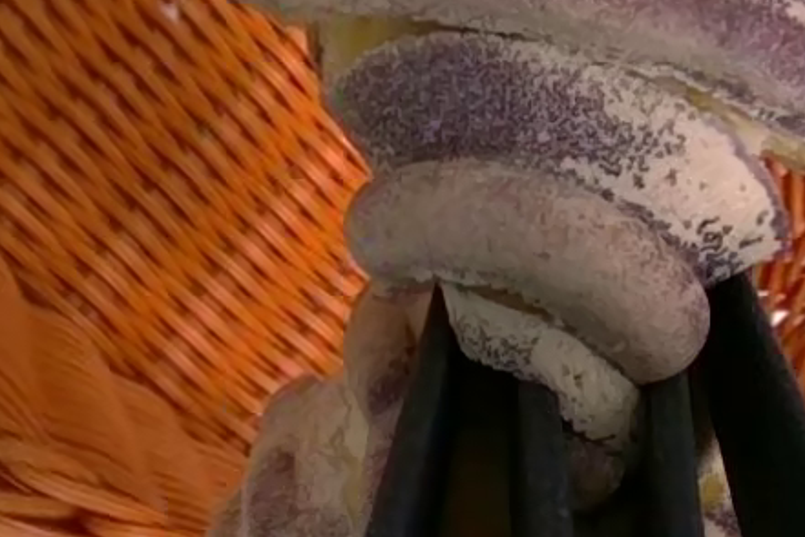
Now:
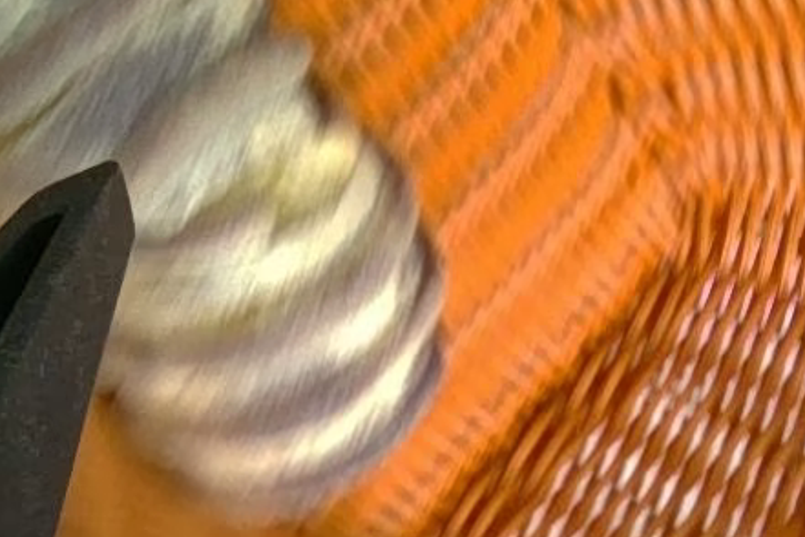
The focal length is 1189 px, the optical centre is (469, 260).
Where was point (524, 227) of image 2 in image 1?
hidden
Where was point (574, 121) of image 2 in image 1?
hidden
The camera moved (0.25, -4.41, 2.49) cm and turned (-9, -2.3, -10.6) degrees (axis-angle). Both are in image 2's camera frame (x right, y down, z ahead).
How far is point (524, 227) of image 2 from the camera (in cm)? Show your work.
Same point in image 1: hidden, so can't triangulate
Depth ≈ 26.6 cm
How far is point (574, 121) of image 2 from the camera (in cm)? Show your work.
Same point in image 1: hidden, so can't triangulate
Depth ≈ 26.7 cm
